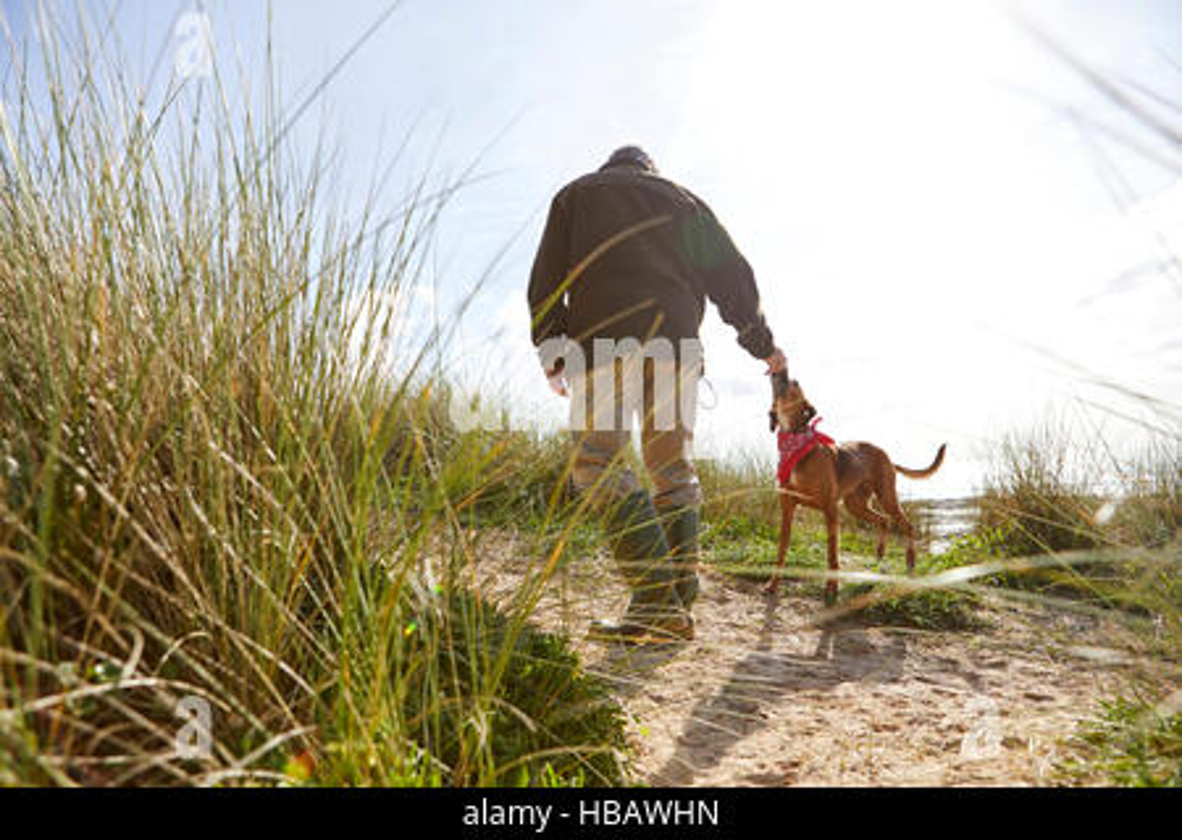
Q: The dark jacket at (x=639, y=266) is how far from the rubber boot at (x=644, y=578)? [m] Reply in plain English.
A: The straight-line distance between the rubber boot at (x=644, y=578) and the dark jacket at (x=639, y=266) is 1.03 meters.
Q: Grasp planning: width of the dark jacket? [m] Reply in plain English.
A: The width across the dark jacket works out to 0.66 meters.
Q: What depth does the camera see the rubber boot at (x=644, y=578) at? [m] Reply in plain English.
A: The scene depth at the rubber boot at (x=644, y=578) is 2.23 meters.
